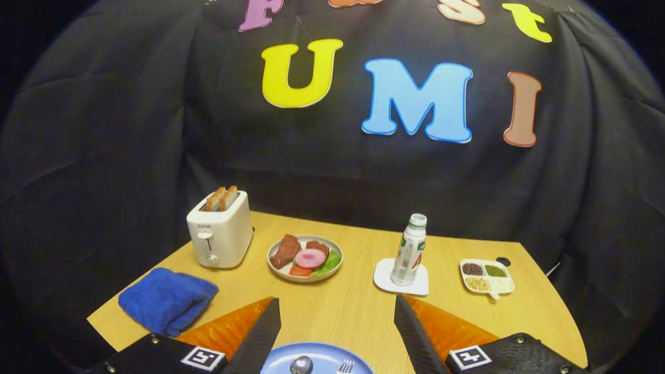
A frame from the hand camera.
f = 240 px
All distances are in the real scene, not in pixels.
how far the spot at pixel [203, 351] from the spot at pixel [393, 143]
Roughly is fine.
0.74 m
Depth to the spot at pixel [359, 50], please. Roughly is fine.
0.65 m
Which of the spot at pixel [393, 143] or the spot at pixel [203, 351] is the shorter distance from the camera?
the spot at pixel [203, 351]
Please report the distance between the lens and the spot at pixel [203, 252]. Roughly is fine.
0.52 m
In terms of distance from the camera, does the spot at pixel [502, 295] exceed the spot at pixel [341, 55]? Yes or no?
no
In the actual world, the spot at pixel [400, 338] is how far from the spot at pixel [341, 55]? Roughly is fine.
0.89 m
